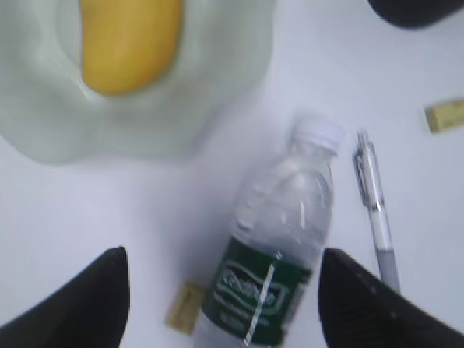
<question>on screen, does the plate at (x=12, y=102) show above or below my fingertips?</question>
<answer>above</answer>
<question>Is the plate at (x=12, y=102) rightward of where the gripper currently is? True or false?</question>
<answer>false</answer>
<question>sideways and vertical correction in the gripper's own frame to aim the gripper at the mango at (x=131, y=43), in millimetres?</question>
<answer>54 mm left, 62 mm up</answer>
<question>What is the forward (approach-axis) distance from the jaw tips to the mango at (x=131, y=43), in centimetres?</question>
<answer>14.3 cm</answer>
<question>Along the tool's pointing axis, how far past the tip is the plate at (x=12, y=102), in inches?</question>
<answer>5.4 in</answer>
